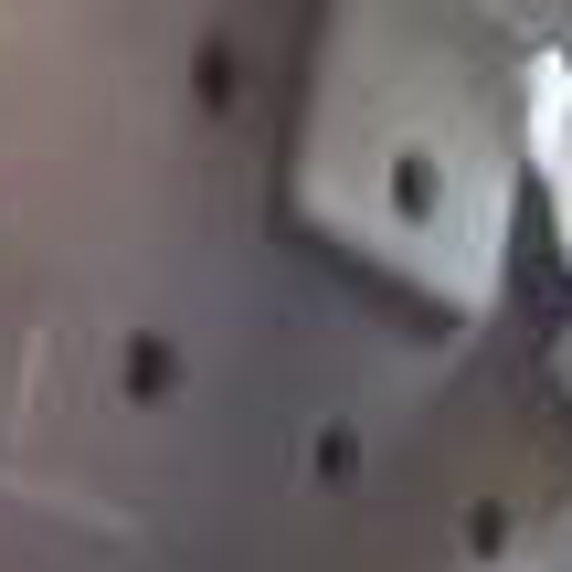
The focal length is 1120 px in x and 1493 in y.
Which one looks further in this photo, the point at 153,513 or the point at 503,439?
the point at 503,439

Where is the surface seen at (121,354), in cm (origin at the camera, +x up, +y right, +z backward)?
(-0.5, -1.7, -11.2)

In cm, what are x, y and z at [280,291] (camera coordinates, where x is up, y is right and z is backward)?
(0.0, -0.1, -12.2)

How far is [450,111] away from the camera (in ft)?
0.426

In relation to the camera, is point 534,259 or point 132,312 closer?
point 132,312

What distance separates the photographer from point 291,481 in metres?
0.123

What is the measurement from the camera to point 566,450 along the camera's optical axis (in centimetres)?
14.6

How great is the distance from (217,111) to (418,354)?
33 mm

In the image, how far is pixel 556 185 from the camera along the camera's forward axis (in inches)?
5.44

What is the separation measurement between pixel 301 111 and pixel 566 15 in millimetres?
33

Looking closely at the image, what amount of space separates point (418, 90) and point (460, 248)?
1.5 centimetres

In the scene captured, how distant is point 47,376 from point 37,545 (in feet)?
0.041

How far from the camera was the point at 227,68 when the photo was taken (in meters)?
0.127

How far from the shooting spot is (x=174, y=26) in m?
0.115

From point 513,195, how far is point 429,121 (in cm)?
1.5

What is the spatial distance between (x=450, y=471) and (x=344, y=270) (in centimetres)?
2.4

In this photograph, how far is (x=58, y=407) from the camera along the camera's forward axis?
0.109 metres

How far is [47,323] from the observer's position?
0.355ft

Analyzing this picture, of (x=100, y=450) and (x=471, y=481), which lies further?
(x=471, y=481)

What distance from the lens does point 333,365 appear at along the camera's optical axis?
126 millimetres

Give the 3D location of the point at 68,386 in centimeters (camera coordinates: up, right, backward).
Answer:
(-0.7, -2.2, -10.9)
